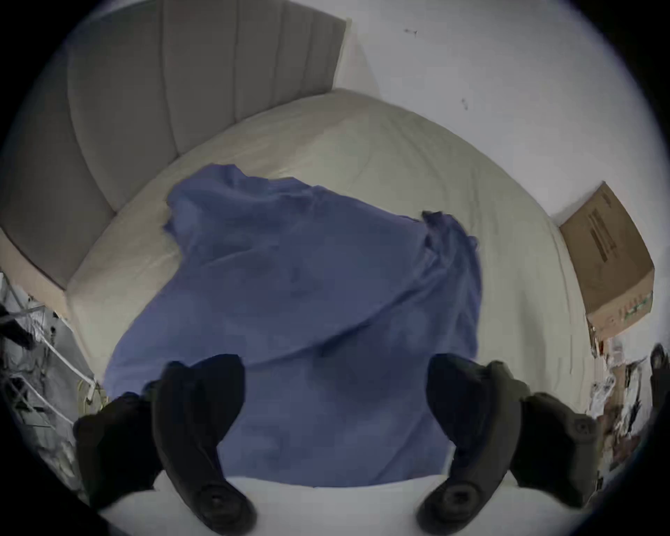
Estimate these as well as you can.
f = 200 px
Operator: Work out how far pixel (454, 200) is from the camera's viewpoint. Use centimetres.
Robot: 29.7 cm.
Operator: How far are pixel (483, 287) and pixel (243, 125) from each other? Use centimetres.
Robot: 49.9 cm.
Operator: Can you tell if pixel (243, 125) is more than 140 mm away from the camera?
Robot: Yes.
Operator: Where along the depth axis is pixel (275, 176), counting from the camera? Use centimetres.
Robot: 23.0 cm.
